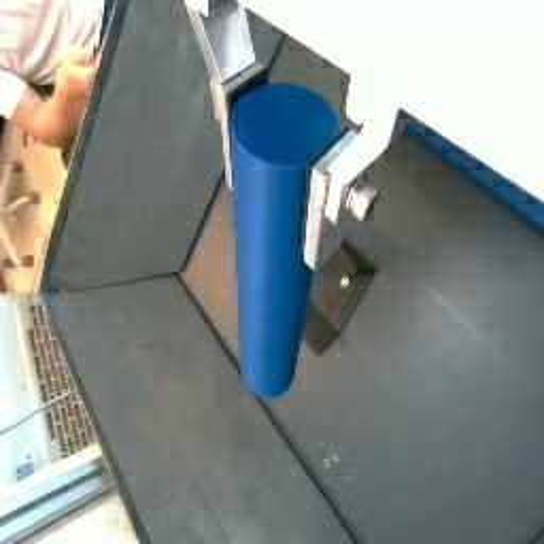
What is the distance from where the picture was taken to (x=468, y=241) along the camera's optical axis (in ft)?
1.193

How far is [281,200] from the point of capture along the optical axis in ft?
0.401

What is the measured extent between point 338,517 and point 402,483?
9.7 cm

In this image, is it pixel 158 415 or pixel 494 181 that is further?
pixel 158 415

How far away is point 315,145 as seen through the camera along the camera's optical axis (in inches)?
4.54

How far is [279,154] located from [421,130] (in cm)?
29.3

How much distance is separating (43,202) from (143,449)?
2.418 m

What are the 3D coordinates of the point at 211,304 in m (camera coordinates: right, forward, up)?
(-0.094, 0.571, -0.043)

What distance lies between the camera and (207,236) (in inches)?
22.70

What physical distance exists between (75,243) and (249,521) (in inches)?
17.57

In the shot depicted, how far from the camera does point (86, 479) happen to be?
0.498 meters

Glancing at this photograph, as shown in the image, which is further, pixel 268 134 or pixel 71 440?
pixel 71 440

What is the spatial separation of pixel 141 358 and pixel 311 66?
427mm

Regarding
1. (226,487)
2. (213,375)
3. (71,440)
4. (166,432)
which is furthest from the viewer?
(71,440)

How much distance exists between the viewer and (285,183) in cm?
11.6

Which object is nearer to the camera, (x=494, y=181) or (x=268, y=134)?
(x=268, y=134)

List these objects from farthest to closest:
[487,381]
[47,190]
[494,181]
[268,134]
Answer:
[47,190] → [487,381] → [494,181] → [268,134]

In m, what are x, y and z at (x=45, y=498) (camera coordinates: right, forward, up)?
(-0.306, 0.457, -0.236)

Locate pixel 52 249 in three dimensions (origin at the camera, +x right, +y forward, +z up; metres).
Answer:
(-0.379, 0.583, 0.030)

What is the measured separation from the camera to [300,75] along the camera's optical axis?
1.573 feet

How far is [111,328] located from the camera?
22.30 inches

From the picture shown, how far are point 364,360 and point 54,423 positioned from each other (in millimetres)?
861

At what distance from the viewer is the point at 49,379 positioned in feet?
3.015
